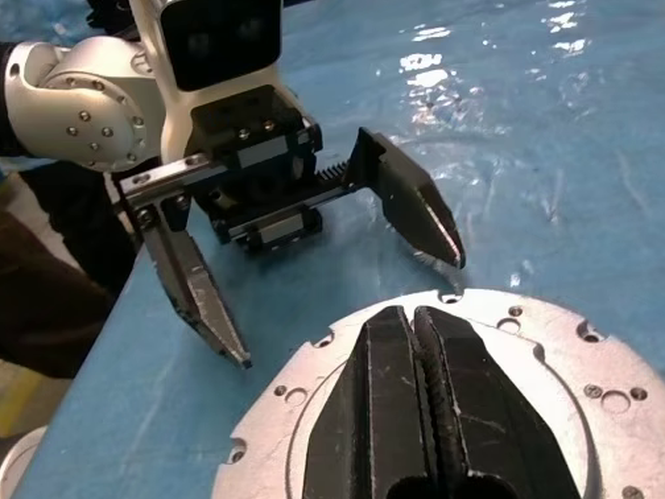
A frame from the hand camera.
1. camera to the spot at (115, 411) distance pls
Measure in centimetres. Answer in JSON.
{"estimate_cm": 20.3}
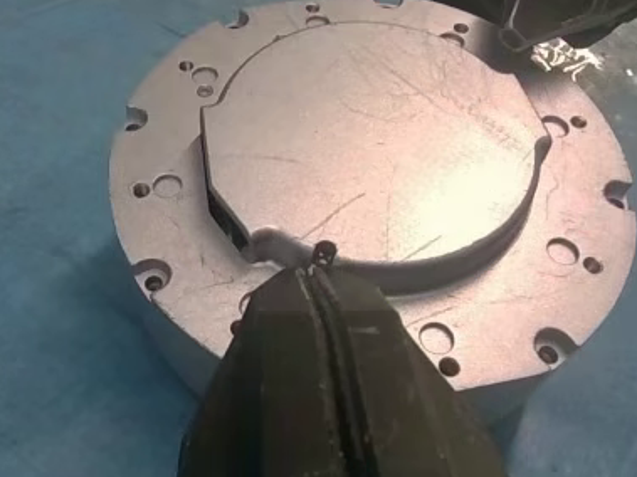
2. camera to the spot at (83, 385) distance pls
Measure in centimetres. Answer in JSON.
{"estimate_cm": 12.3}
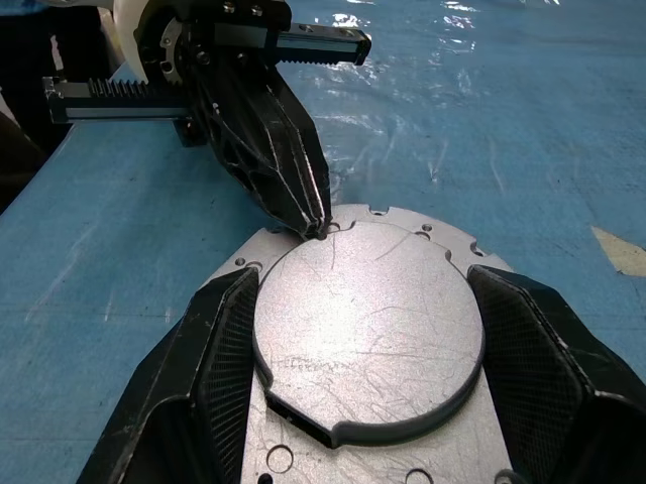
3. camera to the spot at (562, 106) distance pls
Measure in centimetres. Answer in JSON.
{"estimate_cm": 27.0}
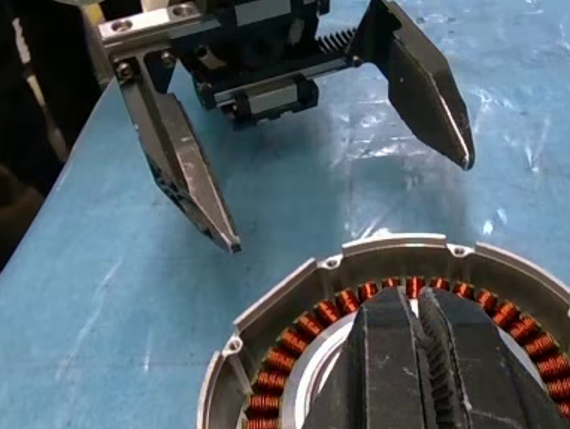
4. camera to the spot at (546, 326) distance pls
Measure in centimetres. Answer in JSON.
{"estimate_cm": 14.3}
